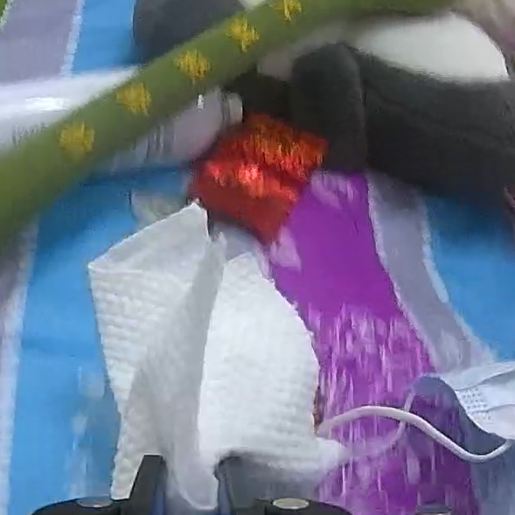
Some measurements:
Operator: If a cover slid in from the right edge of the image, would the red foil wrapper be hidden after or before the penguin plush?
Robot: after
Operator: If the red foil wrapper were in the middle of the frame, which direction, right or left, would the camera turn to put the penguin plush there instead?
Robot: right
